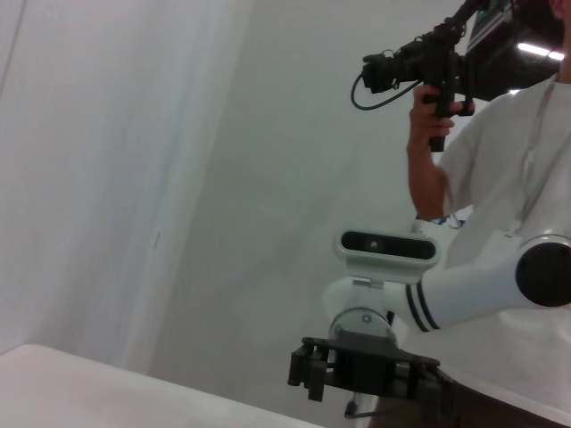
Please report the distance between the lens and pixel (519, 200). Maybe 90.3cm.
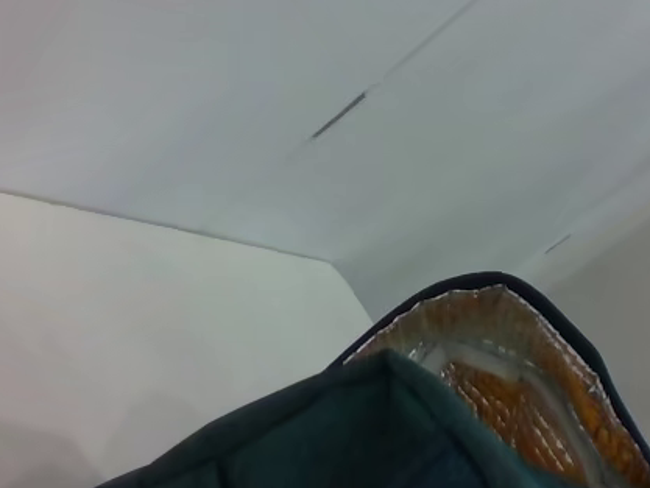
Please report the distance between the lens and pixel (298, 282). Maybe 74.2cm.
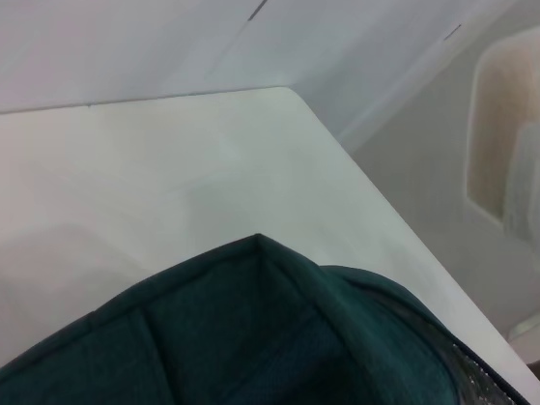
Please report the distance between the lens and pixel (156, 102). Maybe 57.4cm.
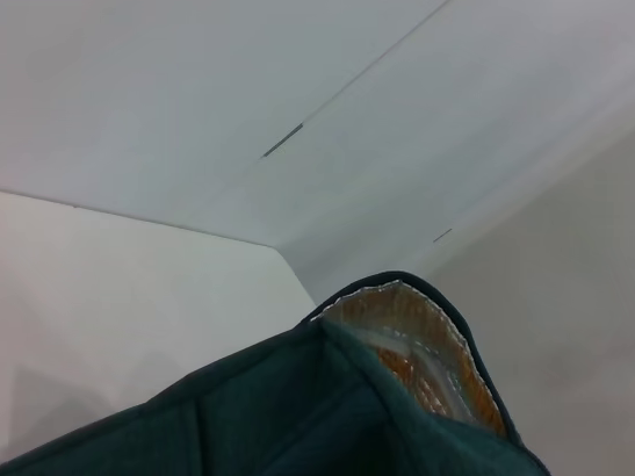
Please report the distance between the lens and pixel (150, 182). Maybe 52.8cm.
